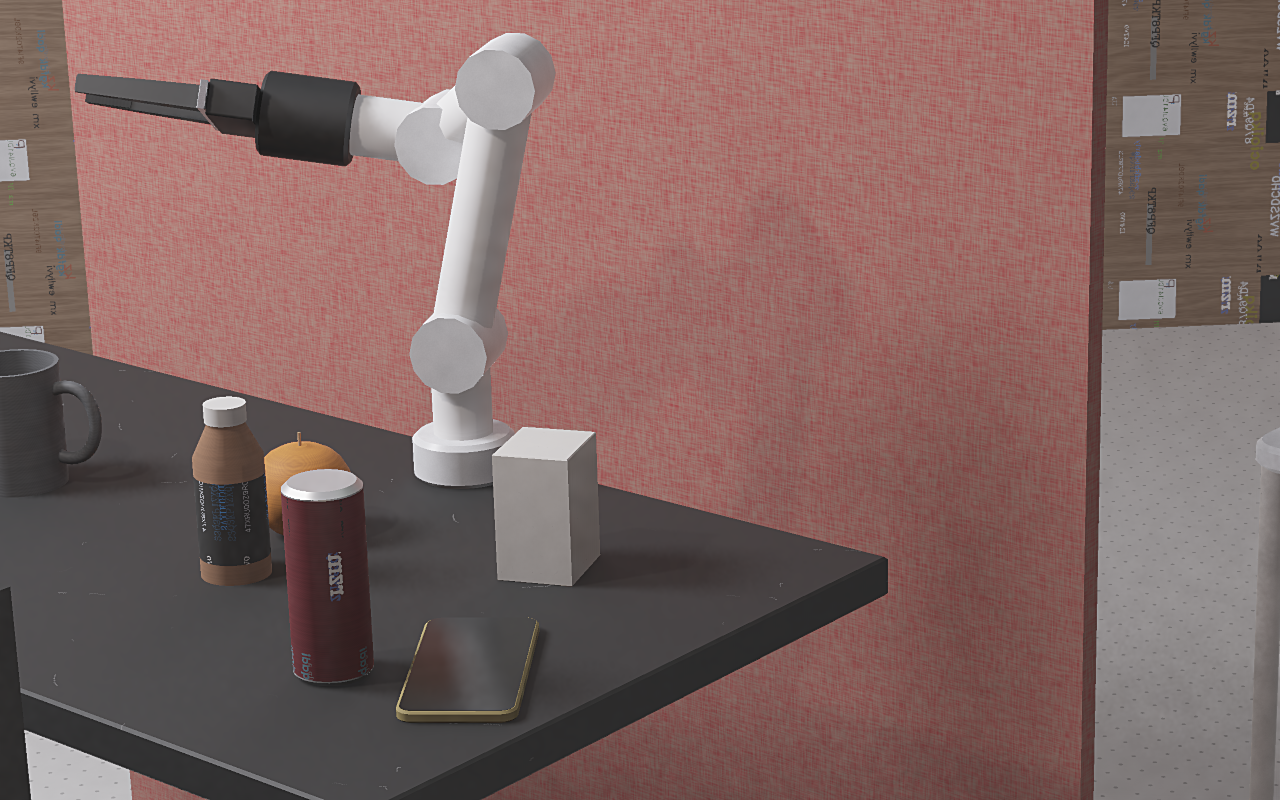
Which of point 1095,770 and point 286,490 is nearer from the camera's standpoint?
point 286,490

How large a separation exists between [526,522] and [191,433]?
18.33 inches

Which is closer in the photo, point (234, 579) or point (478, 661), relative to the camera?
point (478, 661)

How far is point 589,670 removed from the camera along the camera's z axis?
1976mm

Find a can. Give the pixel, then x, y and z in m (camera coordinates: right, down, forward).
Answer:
(327, 577), at (-0.200, 0.114, 1.936)

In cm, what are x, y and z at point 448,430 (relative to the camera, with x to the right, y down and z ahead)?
(-14.8, 2.4, 232.7)

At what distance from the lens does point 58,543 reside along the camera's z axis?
2.24 metres

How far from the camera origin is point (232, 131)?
7.710 feet

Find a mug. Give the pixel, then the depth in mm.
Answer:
(38, 424), 2328 mm

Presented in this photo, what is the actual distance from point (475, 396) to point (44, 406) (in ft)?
1.09

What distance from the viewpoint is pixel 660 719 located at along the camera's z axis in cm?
270.6

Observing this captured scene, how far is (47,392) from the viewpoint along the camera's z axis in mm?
2329

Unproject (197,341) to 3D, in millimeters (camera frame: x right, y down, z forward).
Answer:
(-439, -58, 2995)

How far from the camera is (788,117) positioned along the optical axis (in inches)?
95.96

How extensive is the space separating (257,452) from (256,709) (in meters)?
0.26

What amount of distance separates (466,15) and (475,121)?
0.43 metres

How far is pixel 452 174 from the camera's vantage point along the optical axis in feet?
7.54

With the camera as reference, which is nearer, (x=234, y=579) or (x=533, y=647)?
(x=533, y=647)

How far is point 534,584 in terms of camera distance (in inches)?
83.77
